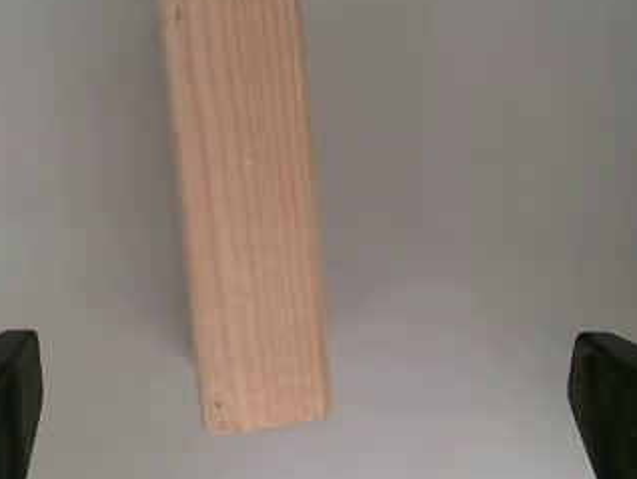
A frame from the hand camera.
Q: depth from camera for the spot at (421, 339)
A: 28.6 cm.
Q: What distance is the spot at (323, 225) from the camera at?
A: 27.3 cm.
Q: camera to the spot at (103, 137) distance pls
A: 25.5 cm.
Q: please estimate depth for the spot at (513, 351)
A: 29.2 cm.
